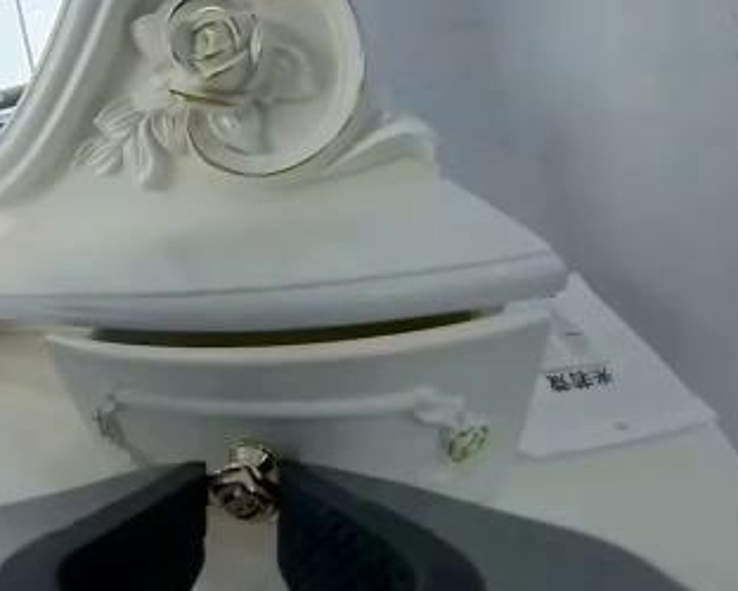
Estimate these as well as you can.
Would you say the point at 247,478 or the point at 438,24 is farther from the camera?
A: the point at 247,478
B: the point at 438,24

B

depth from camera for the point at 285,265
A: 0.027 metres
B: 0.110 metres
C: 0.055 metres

B

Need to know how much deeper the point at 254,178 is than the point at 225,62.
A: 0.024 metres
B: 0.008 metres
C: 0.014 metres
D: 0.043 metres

D

